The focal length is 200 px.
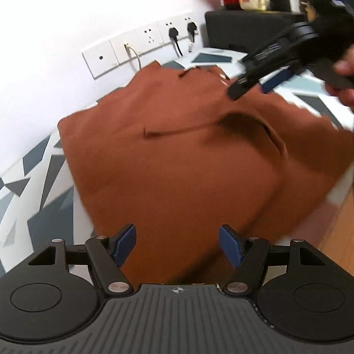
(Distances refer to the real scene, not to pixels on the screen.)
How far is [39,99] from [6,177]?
0.235 meters

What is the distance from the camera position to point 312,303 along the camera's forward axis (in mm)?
45

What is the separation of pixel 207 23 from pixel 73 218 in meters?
0.727

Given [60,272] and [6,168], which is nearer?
[60,272]

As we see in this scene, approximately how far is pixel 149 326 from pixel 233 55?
68.7 centimetres

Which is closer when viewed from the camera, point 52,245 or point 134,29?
point 52,245

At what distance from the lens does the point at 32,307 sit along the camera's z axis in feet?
0.138

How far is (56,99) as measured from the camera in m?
0.466

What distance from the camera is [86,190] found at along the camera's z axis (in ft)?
0.916

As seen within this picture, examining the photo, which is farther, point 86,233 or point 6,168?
point 6,168

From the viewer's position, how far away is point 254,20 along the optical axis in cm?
45.9

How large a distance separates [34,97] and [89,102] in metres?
0.167

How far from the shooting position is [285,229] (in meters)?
0.192

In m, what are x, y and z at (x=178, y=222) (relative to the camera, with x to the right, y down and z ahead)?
(0.001, 0.048, 0.216)

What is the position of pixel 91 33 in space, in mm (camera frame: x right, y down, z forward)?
(-232, -395, 428)

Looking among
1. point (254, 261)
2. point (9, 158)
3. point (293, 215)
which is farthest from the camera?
point (9, 158)

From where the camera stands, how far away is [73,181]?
1.071ft

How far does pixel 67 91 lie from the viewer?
47.6 centimetres

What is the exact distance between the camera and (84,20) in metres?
0.397

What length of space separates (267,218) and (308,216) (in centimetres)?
5.0

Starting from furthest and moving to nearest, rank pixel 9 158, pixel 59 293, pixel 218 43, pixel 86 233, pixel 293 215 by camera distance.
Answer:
pixel 218 43 > pixel 9 158 > pixel 86 233 > pixel 293 215 > pixel 59 293

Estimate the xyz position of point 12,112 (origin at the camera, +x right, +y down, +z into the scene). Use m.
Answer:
(-0.434, -0.178, 0.399)

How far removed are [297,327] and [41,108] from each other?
61.9cm
